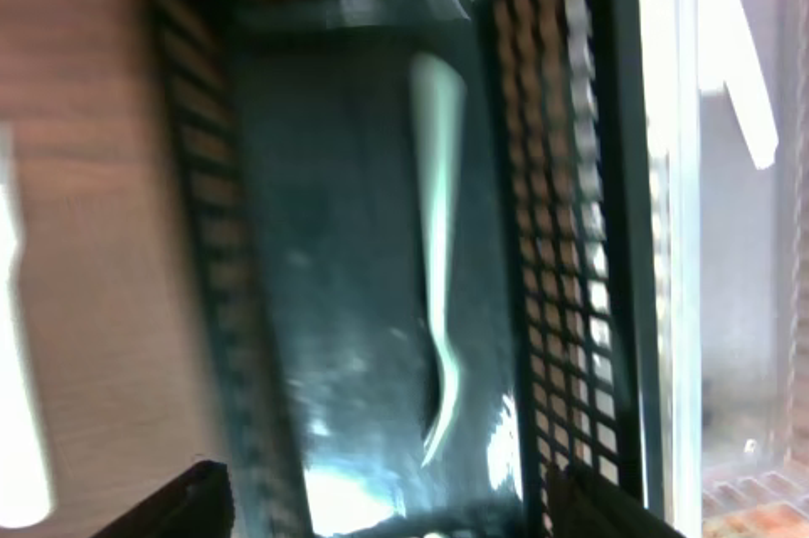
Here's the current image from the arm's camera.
The fingertips would draw level with the black container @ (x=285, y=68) after a forward move of 15 cm.
The lateral and vertical move bringing the gripper in line with the black container is 4 cm to the left and 6 cm up.
